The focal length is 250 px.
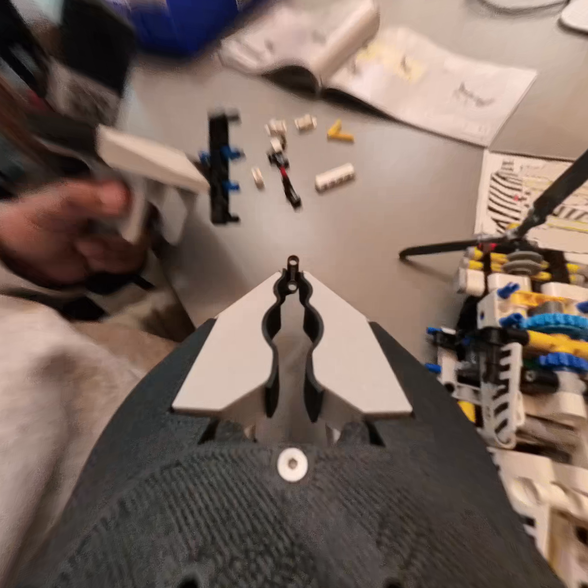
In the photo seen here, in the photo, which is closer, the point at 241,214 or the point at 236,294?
the point at 236,294

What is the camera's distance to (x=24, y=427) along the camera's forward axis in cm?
11.1

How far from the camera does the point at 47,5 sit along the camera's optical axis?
1.468 feet

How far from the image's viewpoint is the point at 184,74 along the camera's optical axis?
35.2cm

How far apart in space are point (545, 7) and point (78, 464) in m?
0.623

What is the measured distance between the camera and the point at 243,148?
0.894ft

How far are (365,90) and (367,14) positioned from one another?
116 mm

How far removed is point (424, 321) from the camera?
6.78 inches

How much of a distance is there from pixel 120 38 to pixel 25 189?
77.35 inches

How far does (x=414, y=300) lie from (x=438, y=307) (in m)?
0.016

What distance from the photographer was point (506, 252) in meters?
0.147

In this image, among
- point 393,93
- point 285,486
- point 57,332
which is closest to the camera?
point 285,486

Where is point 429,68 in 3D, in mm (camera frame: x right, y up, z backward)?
(151, 251, -275)

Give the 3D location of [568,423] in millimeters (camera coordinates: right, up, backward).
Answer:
(112, -53, -101)

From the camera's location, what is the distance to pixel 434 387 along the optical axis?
2.74 inches

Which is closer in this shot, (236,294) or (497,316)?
(497,316)

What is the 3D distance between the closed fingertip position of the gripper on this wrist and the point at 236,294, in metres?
0.069

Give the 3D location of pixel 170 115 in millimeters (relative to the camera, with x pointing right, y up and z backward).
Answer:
(-159, 229, -316)

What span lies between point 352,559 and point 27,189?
2.200 metres

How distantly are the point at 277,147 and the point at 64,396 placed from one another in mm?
262

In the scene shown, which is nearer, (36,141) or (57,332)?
(57,332)

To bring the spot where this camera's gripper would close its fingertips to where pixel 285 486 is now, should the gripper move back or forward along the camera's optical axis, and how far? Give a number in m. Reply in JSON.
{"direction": "back", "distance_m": 0.106}

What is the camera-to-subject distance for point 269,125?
0.886 ft

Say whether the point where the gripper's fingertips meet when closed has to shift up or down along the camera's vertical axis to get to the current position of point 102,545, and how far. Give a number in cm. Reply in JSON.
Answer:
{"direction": "down", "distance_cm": 5.5}

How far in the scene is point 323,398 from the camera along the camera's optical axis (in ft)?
0.232

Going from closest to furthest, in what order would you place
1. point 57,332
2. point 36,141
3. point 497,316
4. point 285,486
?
1. point 285,486
2. point 497,316
3. point 57,332
4. point 36,141

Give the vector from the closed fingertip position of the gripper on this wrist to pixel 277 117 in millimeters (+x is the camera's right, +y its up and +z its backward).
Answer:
(-20, 191, -134)
